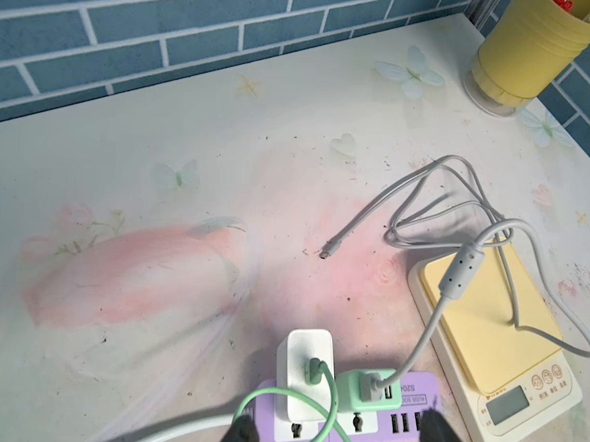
<question>After rotating the image 180 degrees, does the purple power strip appear to the left of the white adapter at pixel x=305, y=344? Format: JSON</question>
<answer>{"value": "yes"}</answer>
<question>If the purple power strip and the white adapter were accidentally swapped, on which side of the white adapter would the purple power strip then be, left or right? Format: JSON</question>
<answer>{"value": "left"}</answer>
<question>If the left half of the photo were blacked out, could you still see the part of the yellow electronic scale at pixel x=509, y=374? Format: JSON</question>
<answer>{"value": "yes"}</answer>
<question>If the robot shifts sideways to the camera's right, does it go toward or away from the yellow electronic scale at pixel x=509, y=374? Format: JSON</question>
<answer>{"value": "toward"}</answer>
